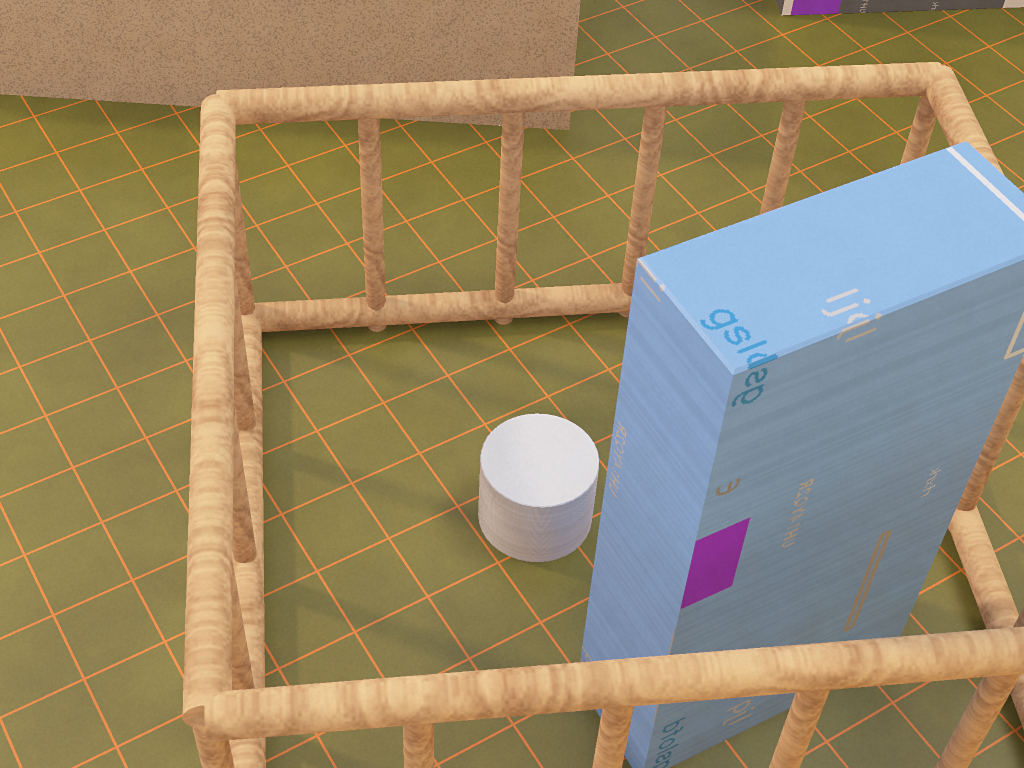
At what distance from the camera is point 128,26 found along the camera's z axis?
62.8cm

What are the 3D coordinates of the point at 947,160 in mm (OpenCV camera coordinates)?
(105, -54, 364)

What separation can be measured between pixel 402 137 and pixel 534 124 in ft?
0.189

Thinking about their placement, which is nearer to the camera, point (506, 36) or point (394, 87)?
point (394, 87)

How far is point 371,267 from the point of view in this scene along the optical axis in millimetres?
549

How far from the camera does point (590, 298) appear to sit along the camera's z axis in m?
0.574

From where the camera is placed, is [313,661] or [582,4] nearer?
[313,661]

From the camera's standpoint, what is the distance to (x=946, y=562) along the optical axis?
51.5 centimetres

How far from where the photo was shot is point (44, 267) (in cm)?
59.0

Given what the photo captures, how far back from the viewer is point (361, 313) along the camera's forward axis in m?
0.565

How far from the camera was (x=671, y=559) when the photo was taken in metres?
0.378

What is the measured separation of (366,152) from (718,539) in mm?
207

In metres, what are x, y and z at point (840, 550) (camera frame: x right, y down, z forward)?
(0.088, 0.045, 0.408)

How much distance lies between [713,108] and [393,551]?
274 millimetres

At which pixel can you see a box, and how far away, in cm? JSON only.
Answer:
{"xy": [801, 425], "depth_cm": 34.7}

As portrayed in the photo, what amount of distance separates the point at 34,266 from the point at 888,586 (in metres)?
0.347

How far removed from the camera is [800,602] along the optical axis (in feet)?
1.376

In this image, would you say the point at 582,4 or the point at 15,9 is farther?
the point at 582,4
